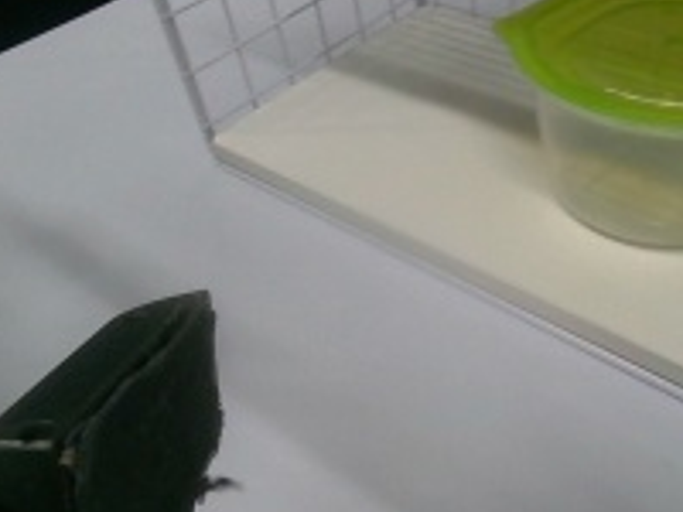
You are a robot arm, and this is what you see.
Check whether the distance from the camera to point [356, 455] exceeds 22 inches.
No.
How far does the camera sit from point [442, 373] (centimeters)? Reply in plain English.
Relative to the camera, point [442, 373] sits at a depth of 24.4 centimeters.
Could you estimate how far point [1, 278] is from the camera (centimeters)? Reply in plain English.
Point [1, 278] lies at roughly 32.1 centimeters from the camera.
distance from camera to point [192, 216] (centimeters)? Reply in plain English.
From the lens, point [192, 216] is about 33.2 centimeters away.
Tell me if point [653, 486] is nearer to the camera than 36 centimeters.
Yes.
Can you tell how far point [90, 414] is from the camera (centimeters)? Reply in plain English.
Relative to the camera, point [90, 414] sits at a depth of 6.8 centimeters.
